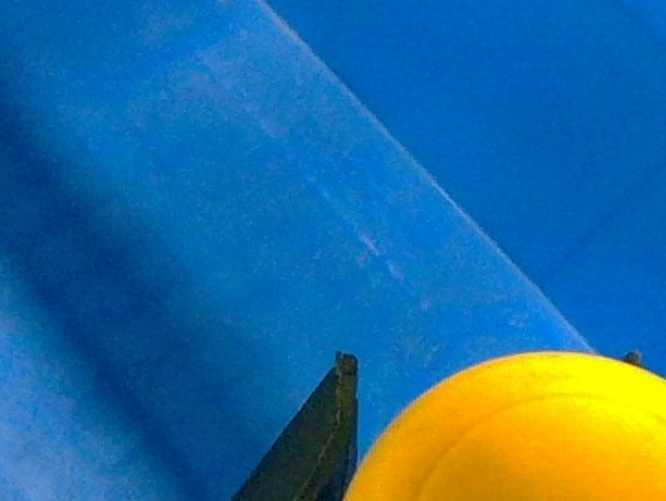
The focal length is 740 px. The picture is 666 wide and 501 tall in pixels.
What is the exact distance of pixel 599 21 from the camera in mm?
207

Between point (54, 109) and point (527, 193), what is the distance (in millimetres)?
191

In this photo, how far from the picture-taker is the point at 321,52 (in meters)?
0.331

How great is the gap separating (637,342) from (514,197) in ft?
0.236

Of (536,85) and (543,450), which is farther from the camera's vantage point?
(536,85)

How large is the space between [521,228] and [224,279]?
0.384ft

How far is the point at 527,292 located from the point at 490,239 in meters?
0.027

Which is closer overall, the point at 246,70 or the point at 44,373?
the point at 44,373

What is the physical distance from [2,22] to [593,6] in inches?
9.56

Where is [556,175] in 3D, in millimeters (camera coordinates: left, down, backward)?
(-79, -27, -254)

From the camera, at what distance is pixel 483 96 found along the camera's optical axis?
26.3 cm

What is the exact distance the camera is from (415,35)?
0.275 m

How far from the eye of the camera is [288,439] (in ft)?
0.273

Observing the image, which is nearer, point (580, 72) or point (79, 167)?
point (580, 72)

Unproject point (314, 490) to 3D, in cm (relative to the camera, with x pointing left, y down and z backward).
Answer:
(0.2, 2.3, -7.2)

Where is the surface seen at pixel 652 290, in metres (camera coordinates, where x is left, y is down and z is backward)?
(-0.111, 0.014, -0.247)

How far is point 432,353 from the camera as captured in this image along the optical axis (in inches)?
11.13

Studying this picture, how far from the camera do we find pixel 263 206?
0.301m

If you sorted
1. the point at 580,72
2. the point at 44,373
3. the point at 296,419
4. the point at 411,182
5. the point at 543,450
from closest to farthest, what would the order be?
1. the point at 543,450
2. the point at 296,419
3. the point at 580,72
4. the point at 44,373
5. the point at 411,182

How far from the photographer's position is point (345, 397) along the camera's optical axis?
0.089 metres

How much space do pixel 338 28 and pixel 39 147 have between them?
129 mm

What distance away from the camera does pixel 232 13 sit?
1.116ft

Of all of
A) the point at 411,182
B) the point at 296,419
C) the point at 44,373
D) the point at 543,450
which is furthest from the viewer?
the point at 411,182
